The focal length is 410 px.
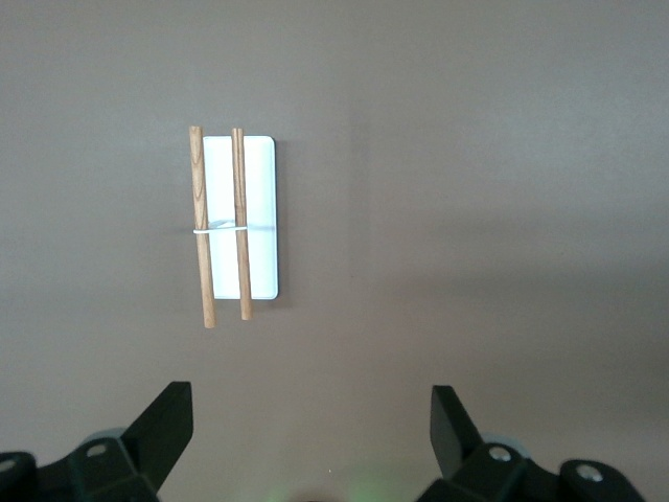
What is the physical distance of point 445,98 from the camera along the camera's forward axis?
561 mm

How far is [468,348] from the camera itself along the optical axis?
2.058 ft

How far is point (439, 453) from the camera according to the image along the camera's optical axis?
0.455ft

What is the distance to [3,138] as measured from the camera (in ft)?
1.95

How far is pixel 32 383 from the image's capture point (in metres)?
0.66

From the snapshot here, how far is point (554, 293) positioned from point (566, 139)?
0.22 m

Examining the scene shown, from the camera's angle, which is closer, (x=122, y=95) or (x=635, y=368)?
(x=122, y=95)

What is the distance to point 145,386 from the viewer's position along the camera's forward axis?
65.9 centimetres

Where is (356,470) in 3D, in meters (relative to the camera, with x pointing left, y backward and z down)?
(-0.032, -0.673, 0.359)

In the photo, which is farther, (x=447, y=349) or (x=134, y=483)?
(x=447, y=349)

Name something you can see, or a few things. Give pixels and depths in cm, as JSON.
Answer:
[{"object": "rack", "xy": [237, 225], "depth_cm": 49.9}]

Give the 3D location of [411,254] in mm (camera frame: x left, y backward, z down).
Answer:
(-109, -603, -1)

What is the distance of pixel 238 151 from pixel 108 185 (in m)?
0.26

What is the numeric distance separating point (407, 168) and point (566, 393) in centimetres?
43.4

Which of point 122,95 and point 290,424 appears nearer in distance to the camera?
point 122,95

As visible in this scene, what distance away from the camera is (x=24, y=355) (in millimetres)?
655

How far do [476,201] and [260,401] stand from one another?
1.504 feet

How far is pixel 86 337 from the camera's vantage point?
647mm
